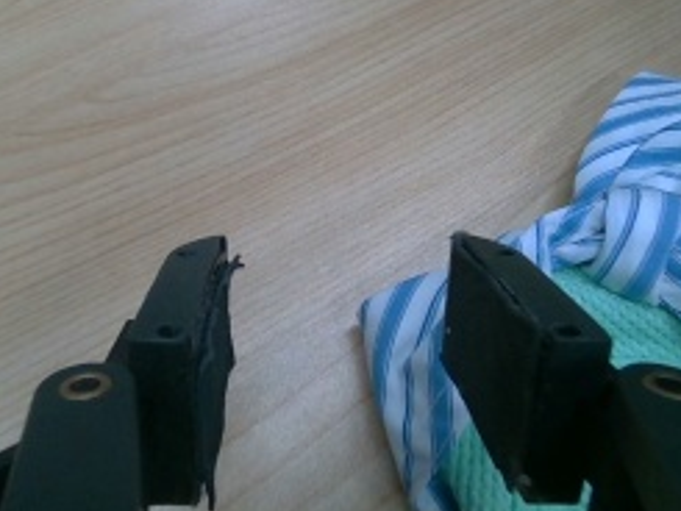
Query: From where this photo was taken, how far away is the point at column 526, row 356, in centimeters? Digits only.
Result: 7.5
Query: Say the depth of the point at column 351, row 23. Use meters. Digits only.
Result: 0.192
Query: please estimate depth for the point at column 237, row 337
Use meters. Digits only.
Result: 0.143
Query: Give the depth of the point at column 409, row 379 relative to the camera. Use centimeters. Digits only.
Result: 13.4
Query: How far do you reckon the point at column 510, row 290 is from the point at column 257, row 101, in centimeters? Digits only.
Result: 11.4
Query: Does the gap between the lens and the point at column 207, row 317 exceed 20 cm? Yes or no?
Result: no
